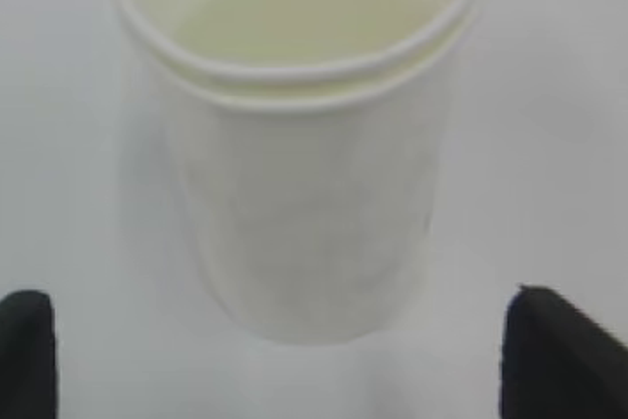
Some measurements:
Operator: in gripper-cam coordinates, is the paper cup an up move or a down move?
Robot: Camera frame says up.
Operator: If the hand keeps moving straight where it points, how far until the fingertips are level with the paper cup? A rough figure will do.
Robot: Still 0.03m.
